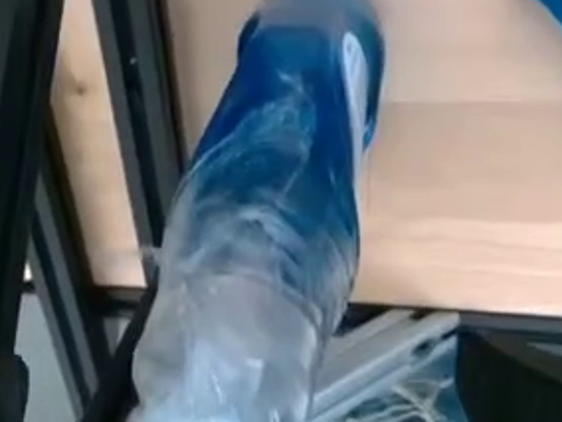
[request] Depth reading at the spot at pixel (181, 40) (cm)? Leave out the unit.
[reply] 24.2
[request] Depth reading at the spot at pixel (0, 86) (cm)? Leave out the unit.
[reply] 14.1
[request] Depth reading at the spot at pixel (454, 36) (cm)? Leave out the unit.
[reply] 22.9
